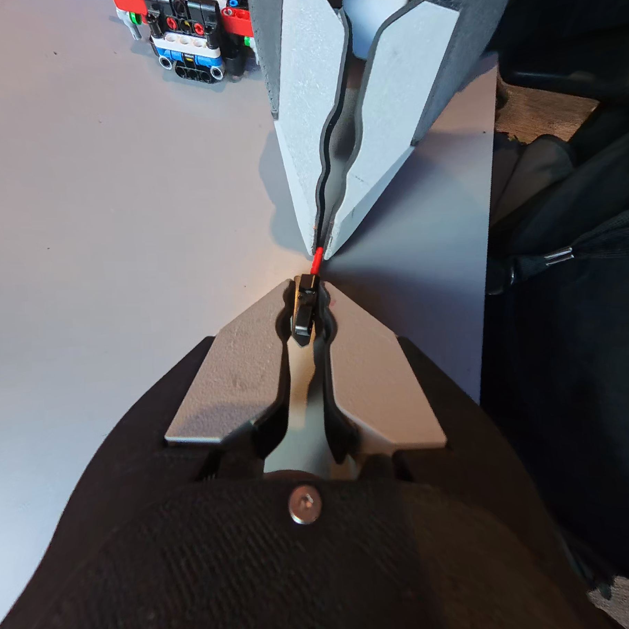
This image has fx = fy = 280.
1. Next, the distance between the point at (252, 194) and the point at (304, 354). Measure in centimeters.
10.0cm
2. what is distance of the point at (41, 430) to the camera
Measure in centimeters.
12.9cm
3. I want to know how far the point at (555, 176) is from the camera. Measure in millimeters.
286mm
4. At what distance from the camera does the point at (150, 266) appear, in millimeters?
150mm
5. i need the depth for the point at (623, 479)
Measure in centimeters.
14.9cm
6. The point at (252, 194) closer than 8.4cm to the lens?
No
